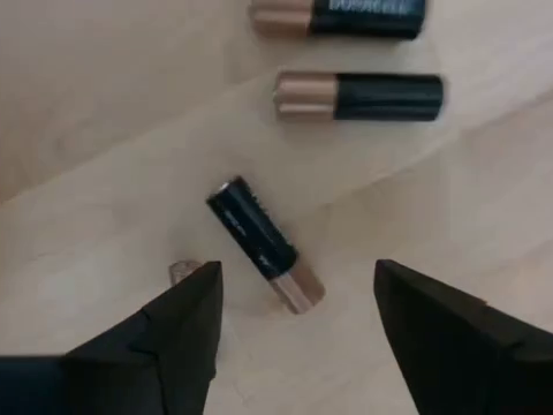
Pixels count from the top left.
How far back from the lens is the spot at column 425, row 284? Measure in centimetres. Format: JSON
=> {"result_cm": 9.1}
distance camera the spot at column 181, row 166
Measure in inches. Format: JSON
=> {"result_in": 4.6}
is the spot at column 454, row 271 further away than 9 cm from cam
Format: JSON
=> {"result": true}
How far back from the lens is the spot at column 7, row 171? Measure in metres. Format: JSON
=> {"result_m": 0.113}
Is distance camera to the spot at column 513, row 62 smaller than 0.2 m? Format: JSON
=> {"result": true}
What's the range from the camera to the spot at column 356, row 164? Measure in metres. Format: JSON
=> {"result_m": 0.121}
